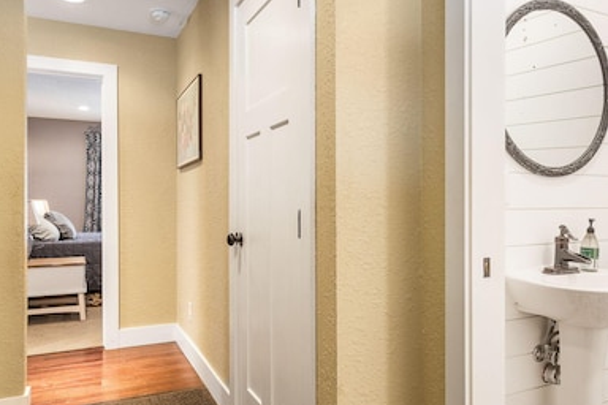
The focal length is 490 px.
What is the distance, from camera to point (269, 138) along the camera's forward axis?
207 centimetres

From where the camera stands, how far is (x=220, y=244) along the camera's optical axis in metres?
2.85

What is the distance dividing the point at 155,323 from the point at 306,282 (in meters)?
2.78

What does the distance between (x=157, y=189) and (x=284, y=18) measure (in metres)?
2.53

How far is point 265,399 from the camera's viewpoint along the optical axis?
212 centimetres

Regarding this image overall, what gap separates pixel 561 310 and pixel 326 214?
0.83 m

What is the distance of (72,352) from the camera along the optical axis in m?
3.94

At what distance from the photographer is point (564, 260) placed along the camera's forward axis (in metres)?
1.75

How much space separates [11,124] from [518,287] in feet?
8.49

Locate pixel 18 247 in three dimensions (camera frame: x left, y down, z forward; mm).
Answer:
(1490, 240, 2738)

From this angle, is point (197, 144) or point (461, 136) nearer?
point (461, 136)

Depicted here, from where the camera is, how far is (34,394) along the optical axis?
10.1 feet

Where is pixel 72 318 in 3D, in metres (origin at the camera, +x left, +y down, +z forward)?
(2.26, 1.15, 5.06)

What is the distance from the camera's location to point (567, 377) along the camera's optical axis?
1656 millimetres

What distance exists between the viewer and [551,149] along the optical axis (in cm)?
184

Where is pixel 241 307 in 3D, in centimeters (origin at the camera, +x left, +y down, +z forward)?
(30, 51, 243)

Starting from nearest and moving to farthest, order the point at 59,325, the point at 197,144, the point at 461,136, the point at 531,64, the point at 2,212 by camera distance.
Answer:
1. the point at 461,136
2. the point at 531,64
3. the point at 2,212
4. the point at 197,144
5. the point at 59,325

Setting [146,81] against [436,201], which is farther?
[146,81]

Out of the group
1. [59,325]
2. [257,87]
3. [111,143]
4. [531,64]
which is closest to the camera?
[531,64]

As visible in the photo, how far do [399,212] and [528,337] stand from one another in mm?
749

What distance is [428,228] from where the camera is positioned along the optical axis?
1.58m

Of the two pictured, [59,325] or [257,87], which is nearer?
[257,87]

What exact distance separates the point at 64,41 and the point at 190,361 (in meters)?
2.53
